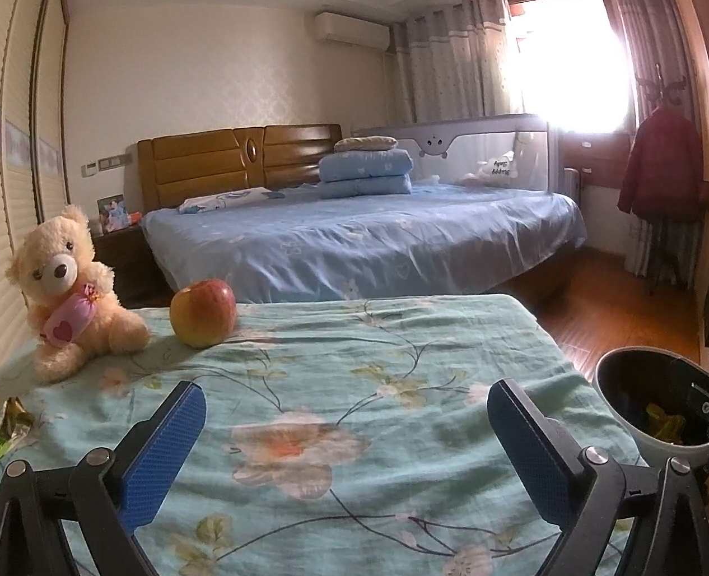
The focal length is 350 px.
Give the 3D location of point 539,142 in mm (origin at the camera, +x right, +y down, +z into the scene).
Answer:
(1036, -804, 1604)

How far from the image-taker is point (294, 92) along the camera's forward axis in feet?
8.37

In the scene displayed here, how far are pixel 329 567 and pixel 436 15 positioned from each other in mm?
3578

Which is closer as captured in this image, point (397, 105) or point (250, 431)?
point (250, 431)

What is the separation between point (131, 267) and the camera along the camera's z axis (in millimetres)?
1776

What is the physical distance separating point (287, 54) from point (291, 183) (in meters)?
1.17

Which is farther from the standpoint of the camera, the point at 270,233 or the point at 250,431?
the point at 270,233

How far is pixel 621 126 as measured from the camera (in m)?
1.67

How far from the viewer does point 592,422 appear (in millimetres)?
222

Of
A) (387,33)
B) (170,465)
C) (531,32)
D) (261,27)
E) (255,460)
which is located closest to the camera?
(170,465)

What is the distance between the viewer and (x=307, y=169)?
2.71 metres

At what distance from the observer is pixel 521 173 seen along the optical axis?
176.5 centimetres

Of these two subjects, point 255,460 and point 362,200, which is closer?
point 255,460

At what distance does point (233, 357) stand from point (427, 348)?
0.22m

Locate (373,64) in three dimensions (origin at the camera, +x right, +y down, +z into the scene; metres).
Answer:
(0.200, -2.222, 2.927)

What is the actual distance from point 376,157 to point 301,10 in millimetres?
1960

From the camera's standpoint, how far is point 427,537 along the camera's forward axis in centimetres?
16.4

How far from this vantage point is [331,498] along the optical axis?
0.20 meters

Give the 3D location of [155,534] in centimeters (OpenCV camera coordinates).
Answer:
(-13.1, 16.5, 15.7)

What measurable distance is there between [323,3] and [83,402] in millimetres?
3232

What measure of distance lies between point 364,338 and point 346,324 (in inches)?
1.77

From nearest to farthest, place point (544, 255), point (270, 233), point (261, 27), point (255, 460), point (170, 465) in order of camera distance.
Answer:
point (170, 465)
point (255, 460)
point (270, 233)
point (544, 255)
point (261, 27)

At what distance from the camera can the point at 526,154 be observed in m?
1.70
